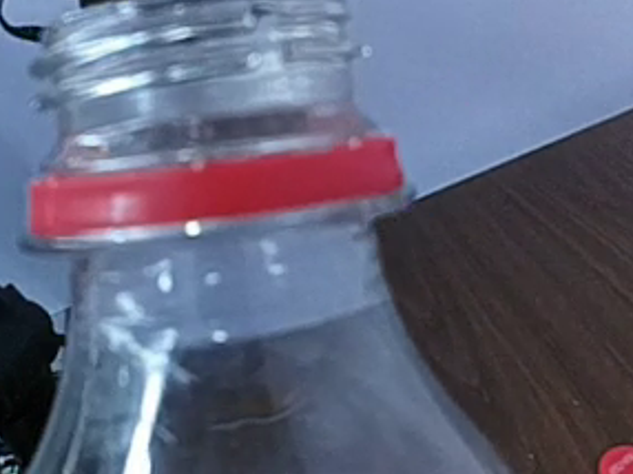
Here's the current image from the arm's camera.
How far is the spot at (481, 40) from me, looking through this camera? Approx. 0.717 m
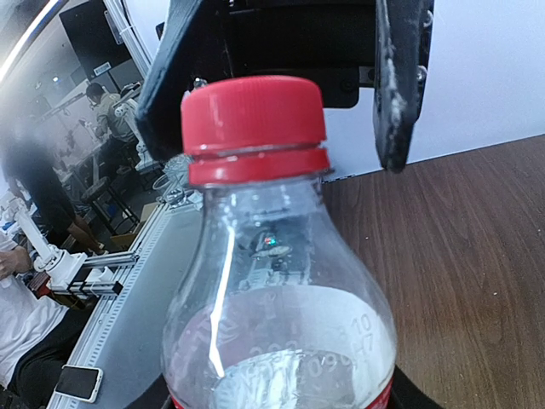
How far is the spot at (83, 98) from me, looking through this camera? Approx. 2.879 m
